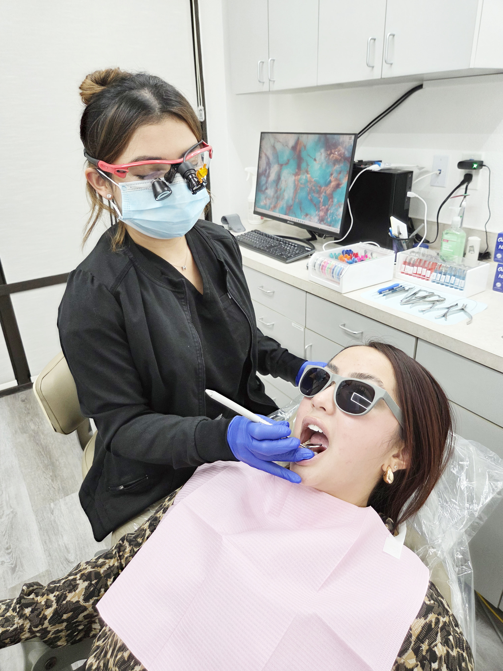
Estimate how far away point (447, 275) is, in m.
1.383
